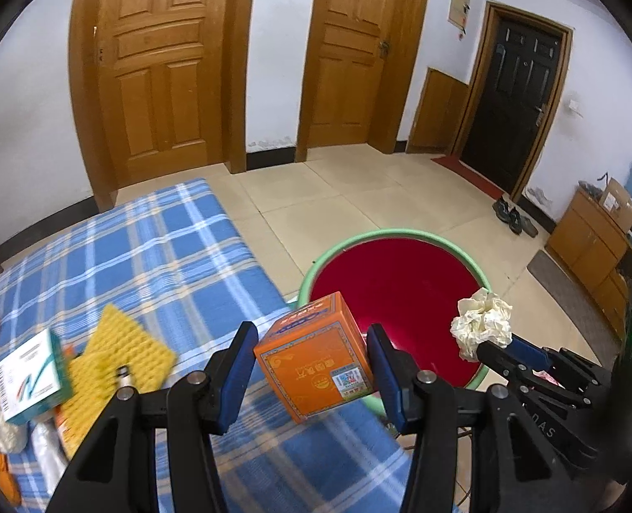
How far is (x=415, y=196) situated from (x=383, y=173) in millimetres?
321

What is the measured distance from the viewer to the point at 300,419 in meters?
0.10

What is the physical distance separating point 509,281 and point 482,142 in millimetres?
1850

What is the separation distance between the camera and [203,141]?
4.700 feet

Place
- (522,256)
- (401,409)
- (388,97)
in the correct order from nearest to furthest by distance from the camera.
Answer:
(401,409) → (522,256) → (388,97)

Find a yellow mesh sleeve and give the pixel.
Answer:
(118, 358)

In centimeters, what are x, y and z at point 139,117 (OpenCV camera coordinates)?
(-104.5, -83.8, 109.4)

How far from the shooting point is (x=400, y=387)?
72 millimetres

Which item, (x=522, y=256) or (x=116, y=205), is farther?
(x=522, y=256)

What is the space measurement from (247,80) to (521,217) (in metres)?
2.16

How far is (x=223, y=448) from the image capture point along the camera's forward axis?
0.425 ft

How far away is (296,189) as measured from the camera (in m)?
1.44

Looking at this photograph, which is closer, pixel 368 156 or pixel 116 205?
pixel 116 205

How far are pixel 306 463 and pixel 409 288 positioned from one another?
1.044ft

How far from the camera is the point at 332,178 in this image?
1592 mm

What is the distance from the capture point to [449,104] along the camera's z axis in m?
1.97

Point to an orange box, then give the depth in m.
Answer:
(316, 358), 0.102 m

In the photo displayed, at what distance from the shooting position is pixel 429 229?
133.3cm

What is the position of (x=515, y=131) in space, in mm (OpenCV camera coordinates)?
(1983, -1265, 1755)
